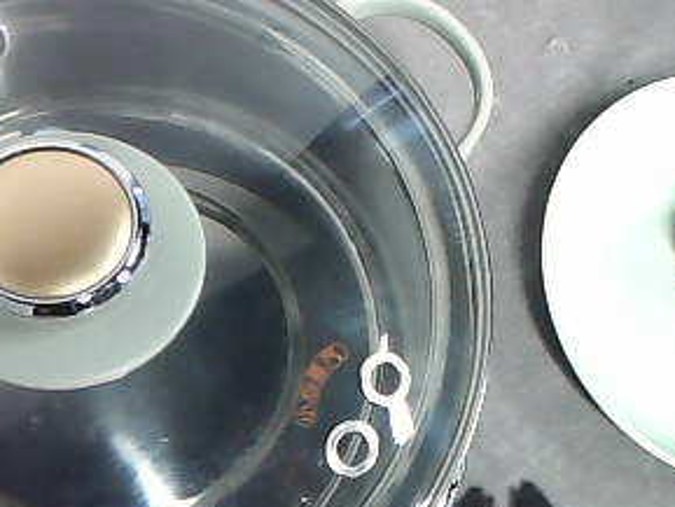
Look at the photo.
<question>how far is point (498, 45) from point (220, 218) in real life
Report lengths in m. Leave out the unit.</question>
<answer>0.175</answer>
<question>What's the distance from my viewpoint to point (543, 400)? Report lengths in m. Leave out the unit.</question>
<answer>0.475</answer>
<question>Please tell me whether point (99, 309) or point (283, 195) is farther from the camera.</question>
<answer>point (283, 195)</answer>
